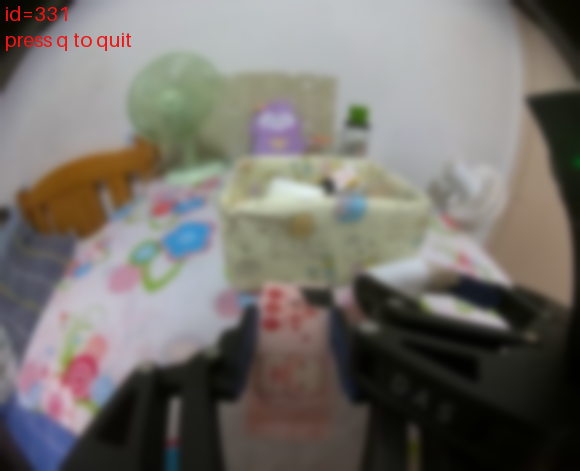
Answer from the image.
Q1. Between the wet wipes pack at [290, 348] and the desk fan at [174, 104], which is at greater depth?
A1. the desk fan

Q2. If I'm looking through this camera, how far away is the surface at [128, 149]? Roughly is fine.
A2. 20 in

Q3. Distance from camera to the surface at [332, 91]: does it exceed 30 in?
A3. no

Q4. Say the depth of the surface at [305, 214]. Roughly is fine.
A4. 6 in

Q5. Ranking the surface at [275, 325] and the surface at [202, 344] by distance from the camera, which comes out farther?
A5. the surface at [202, 344]

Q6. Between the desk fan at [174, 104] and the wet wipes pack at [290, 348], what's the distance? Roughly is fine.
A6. 19 in

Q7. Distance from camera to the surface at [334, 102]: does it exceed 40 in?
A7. no

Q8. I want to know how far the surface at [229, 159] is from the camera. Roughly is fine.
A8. 25 in

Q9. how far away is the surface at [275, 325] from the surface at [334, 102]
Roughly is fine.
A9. 27 in

